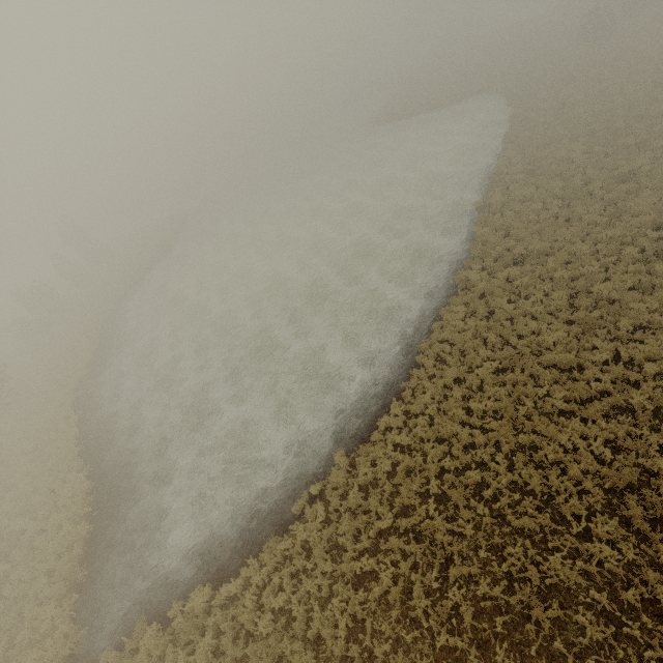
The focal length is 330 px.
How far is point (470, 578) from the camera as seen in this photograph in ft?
28.7

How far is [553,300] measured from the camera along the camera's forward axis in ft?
46.0

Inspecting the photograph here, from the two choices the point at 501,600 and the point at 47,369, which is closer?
the point at 501,600

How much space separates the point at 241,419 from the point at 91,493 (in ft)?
27.7

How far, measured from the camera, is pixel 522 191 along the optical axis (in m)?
19.8

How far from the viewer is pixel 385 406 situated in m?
13.6

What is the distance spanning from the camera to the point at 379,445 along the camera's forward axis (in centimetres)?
1210

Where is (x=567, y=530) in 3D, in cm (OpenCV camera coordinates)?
(600, 508, 844)

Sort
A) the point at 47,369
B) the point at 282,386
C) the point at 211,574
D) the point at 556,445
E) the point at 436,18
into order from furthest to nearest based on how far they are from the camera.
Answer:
the point at 436,18 → the point at 47,369 → the point at 282,386 → the point at 211,574 → the point at 556,445

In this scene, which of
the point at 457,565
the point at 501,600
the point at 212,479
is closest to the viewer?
the point at 501,600

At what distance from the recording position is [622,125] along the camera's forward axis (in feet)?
69.1

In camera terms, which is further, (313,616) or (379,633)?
(313,616)

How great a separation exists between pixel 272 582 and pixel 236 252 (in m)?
29.9

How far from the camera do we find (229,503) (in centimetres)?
1334

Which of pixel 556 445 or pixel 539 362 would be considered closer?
pixel 556 445

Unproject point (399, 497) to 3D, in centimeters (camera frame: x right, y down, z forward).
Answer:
(214, 525, 1048)

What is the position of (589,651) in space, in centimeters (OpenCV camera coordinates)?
(557, 689, 715)
